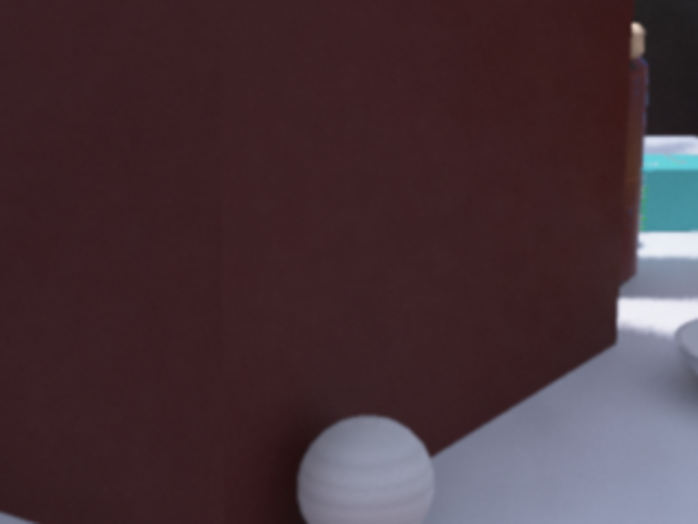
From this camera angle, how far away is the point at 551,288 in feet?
1.739

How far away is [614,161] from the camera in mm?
562

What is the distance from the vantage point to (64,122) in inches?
15.36

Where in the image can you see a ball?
(366,485)

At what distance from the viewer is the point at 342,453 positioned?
0.389 m
